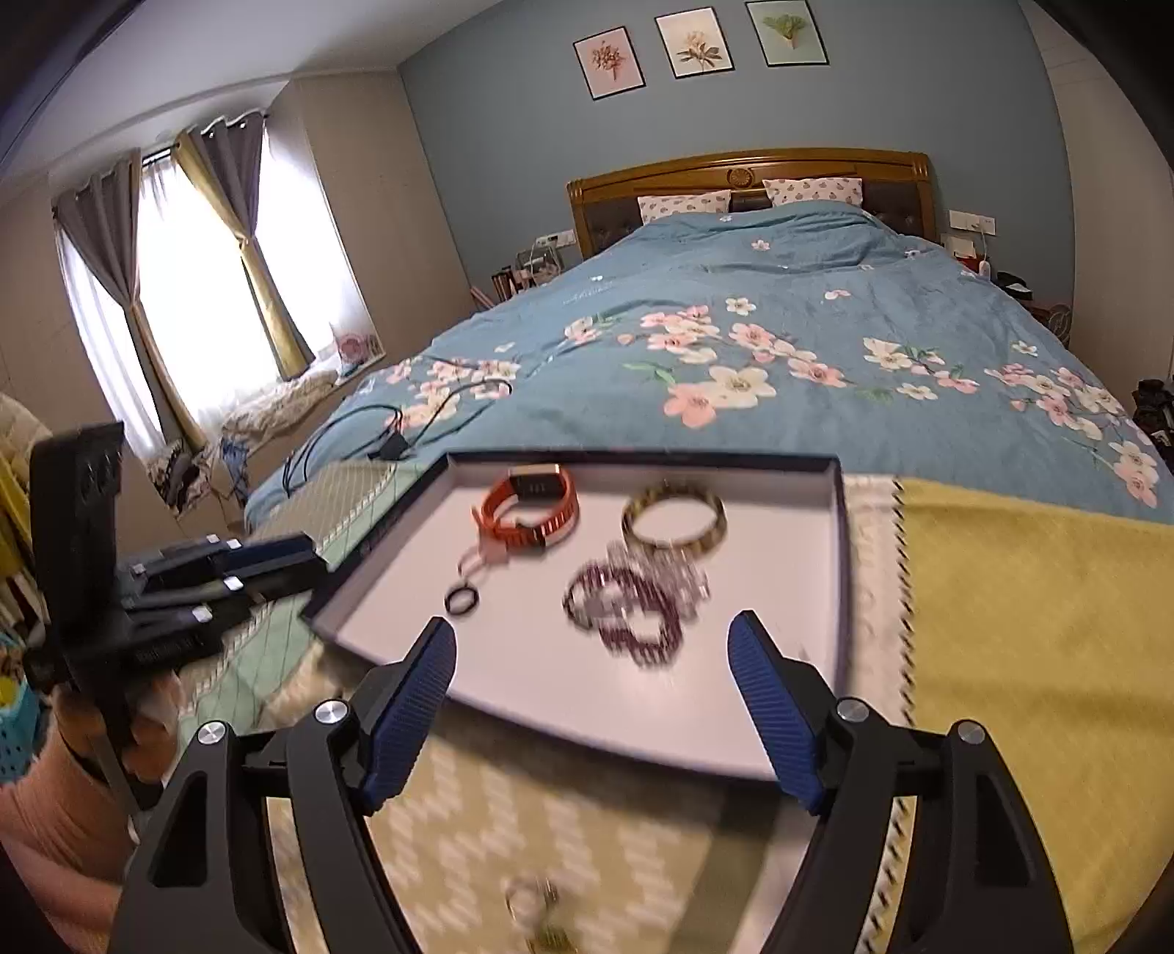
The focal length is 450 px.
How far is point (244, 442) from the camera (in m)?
1.68
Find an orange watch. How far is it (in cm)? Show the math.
Position in the image: (544, 481)
Edge pixels: (472, 512), (578, 503)
Apparent size = sqrt((578 - 472)**2 + (512 - 503)**2) = 106 px
Real size ~ 7.3 cm
Distance from the camera = focal length * real size / apparent size = 450 * 7.3 / 106 = 31.0 cm
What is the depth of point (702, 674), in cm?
19.0
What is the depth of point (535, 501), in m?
0.32
